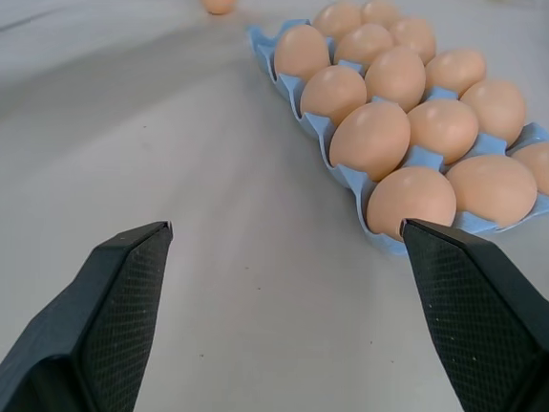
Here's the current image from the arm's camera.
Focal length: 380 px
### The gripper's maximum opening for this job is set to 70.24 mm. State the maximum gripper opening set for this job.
The maximum gripper opening is set to 70.24 mm.

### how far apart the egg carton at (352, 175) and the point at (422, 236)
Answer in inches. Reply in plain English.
The distance from the egg carton at (352, 175) to the point at (422, 236) is 4.9 inches.

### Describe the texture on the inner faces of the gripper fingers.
The inner faces of the black fingers have a fine, grid-like textured pattern.

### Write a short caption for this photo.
A black two-fingered gripper reaches over a pale surface beside a blue tray of brown eggs.

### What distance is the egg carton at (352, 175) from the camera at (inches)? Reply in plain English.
The camera is separated from the egg carton at (352, 175) by 8.5 inches.

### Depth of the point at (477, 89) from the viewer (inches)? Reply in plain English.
The z-distance from the camera to the point at (477, 89) is 10.1 inches.

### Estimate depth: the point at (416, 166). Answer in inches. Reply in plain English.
The scene depth at the point at (416, 166) is 8.1 inches.

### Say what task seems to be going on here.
The gripper seems to be handling eggs, perhaps moving them into or out of a tray.

